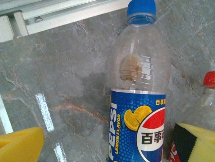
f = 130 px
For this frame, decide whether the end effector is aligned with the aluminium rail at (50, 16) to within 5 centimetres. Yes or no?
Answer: No
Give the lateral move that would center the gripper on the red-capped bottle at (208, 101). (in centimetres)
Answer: Right: 12.1 centimetres
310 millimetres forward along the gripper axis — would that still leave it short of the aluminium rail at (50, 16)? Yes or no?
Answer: No
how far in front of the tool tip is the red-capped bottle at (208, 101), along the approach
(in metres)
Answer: 0.064 metres
